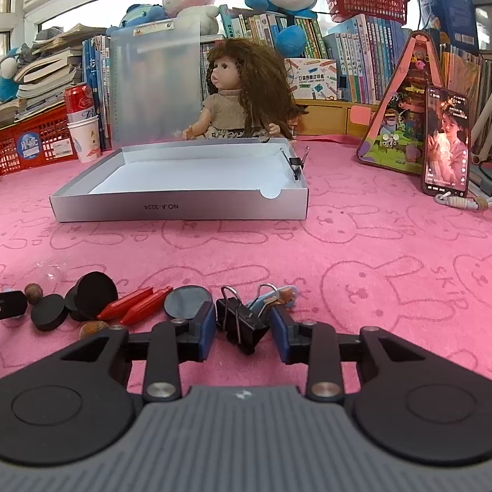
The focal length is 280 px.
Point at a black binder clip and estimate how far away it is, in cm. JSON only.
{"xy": [244, 328], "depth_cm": 14.8}
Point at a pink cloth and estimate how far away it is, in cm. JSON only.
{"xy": [385, 257], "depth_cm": 22.7}
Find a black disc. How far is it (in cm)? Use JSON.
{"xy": [183, 303], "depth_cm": 17.9}
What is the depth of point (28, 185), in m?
0.46
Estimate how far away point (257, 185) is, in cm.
35.4
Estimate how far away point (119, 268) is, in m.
0.22
